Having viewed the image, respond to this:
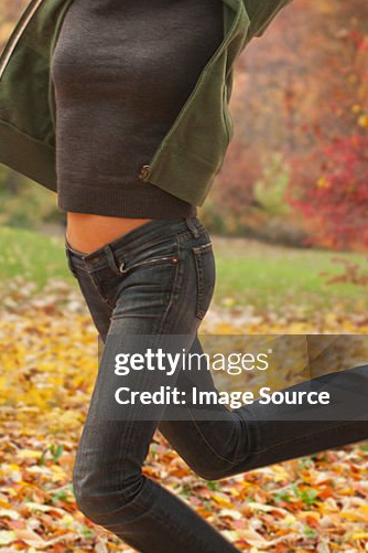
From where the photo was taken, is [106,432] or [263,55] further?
[263,55]

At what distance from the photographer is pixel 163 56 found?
2.44m

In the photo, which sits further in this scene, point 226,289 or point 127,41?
point 226,289

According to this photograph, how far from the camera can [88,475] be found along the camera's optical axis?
233cm

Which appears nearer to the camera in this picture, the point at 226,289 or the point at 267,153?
the point at 226,289

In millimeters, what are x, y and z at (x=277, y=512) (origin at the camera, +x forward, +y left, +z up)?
(4800, -402, -1016)

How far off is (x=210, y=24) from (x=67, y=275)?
10.8m

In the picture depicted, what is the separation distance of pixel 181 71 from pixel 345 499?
3.04 m

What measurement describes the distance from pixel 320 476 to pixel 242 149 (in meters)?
17.9

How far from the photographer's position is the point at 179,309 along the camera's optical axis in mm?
2438

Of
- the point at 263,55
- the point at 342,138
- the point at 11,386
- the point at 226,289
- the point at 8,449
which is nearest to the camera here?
the point at 8,449

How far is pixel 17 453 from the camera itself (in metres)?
5.30

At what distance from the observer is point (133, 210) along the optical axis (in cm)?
247

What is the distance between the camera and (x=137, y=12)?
254cm

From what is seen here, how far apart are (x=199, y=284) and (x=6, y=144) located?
63 cm

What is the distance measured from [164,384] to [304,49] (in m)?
20.2

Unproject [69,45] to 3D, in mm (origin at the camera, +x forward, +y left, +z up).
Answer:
(2490, 265, 535)

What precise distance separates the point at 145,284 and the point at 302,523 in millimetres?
2517

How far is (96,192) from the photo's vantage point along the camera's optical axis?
2481mm

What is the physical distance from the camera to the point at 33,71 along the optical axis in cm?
269

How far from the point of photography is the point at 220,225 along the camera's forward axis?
898 inches

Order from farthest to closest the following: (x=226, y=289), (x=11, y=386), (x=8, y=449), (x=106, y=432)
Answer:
(x=226, y=289) > (x=11, y=386) > (x=8, y=449) > (x=106, y=432)

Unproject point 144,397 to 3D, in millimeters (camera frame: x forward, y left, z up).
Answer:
(2336, 83, -256)
